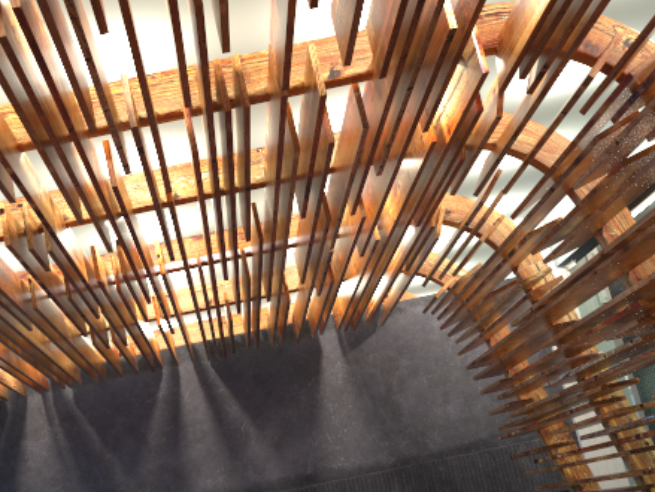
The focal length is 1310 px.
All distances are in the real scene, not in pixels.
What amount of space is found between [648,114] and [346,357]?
260 inches

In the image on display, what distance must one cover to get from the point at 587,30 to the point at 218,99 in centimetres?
135

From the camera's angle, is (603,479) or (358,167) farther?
(603,479)

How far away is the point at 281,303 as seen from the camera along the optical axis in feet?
32.2

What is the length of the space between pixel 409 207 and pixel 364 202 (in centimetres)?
28

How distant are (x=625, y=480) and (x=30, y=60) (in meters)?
8.17

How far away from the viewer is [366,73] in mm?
5164

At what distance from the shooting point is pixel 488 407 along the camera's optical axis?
1127 centimetres

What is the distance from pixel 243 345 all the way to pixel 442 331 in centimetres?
169

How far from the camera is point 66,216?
636 centimetres

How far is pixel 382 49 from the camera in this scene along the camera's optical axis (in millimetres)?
4469

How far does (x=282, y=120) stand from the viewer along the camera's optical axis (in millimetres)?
4915

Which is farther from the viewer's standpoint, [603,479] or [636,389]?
[636,389]

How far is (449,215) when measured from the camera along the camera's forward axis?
818 cm

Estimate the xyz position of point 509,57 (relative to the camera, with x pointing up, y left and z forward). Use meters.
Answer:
(0.71, -0.68, 5.01)

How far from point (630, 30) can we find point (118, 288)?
338 centimetres

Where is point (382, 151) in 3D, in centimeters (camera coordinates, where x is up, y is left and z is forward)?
(42, -24, 577)

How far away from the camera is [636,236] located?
18.8ft

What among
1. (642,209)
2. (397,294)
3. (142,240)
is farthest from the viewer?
(397,294)

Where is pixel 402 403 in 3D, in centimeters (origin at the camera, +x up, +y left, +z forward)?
(-131, -61, 1124)

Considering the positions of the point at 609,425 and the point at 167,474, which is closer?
the point at 609,425

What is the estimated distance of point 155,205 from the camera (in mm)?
5694

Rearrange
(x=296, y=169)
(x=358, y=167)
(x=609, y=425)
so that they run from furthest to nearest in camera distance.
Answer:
(x=609, y=425) > (x=358, y=167) > (x=296, y=169)
